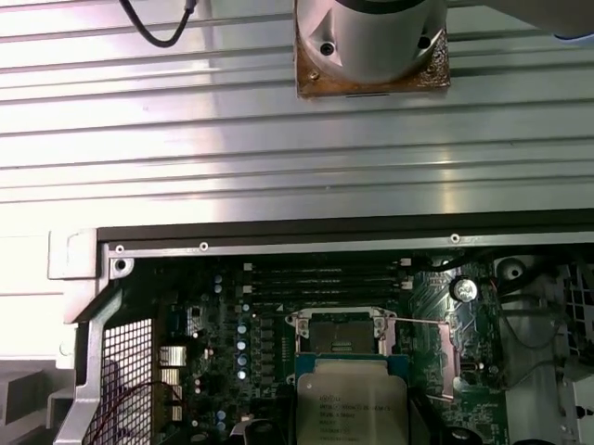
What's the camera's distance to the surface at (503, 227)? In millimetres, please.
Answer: 193mm.
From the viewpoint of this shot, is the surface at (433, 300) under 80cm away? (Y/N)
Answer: Y.
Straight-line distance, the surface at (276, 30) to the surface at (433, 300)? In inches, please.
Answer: 12.5in.
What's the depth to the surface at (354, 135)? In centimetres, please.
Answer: 37.3cm.
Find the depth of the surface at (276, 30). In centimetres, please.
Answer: 38.7cm.
